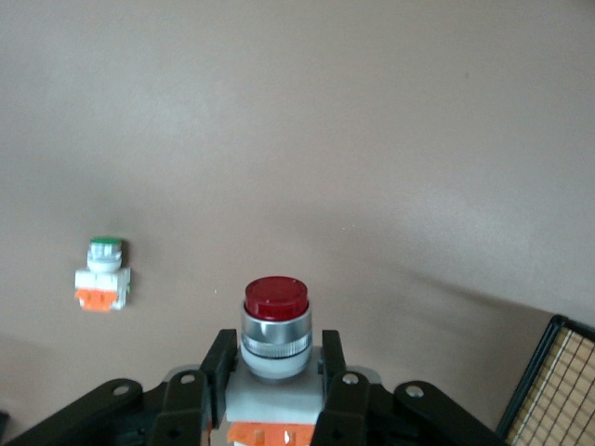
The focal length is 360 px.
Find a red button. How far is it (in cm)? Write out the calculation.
Location: (275, 299)
Opposite edges: (245, 298), (307, 298)
Size in the image = 307 - 245 = 62 px
Real size ≈ 2.3 cm
Distance from the camera = focal length · real size / size in the image = 360 · 2.3 / 62 = 13.4 cm
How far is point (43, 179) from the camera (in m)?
0.33
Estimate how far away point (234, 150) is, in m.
0.33
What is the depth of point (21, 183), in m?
0.33
